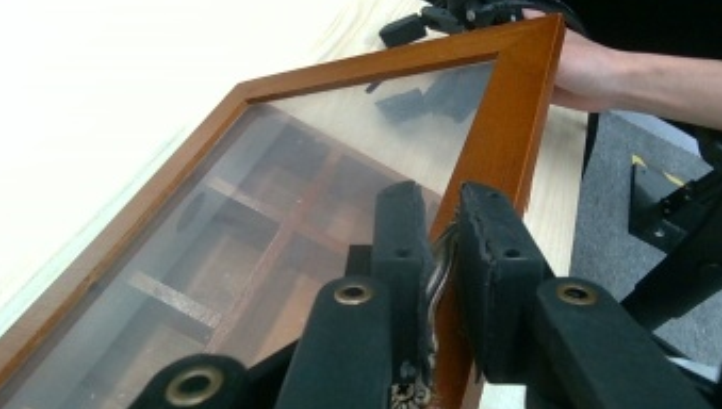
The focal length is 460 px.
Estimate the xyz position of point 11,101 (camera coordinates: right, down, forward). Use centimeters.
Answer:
(-22.6, -6.7, 31.3)

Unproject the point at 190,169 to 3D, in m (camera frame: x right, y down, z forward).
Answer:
(-0.096, -0.020, 0.270)

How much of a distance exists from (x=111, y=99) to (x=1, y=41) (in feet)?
0.274

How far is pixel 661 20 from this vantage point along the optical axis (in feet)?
1.828

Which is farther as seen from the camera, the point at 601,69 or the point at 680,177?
the point at 680,177

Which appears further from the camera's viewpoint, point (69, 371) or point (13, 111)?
point (13, 111)

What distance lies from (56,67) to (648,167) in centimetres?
173.2

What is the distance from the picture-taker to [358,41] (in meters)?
0.437

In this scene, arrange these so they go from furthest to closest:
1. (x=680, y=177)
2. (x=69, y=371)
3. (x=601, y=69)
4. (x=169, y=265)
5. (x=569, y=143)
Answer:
(x=680, y=177) → (x=569, y=143) → (x=601, y=69) → (x=169, y=265) → (x=69, y=371)

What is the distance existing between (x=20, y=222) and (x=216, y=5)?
0.235 meters

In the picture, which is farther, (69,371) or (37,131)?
(37,131)

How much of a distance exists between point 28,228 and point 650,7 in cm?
67.7

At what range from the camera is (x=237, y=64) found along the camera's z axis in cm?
38.1

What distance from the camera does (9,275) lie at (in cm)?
26.3

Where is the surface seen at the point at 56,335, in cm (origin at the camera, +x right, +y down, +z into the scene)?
(-13.1, 5.6, 21.0)

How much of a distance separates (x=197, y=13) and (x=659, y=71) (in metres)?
0.382

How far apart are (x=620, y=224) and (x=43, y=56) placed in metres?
1.482

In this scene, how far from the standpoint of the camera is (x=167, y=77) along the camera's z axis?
356mm

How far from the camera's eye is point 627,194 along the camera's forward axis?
57.61 inches

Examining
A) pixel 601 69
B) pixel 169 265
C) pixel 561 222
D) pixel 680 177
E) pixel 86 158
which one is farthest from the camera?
pixel 680 177

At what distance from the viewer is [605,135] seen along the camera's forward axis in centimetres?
159.1

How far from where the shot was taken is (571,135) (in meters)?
0.451

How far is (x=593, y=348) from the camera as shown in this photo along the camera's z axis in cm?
5.9
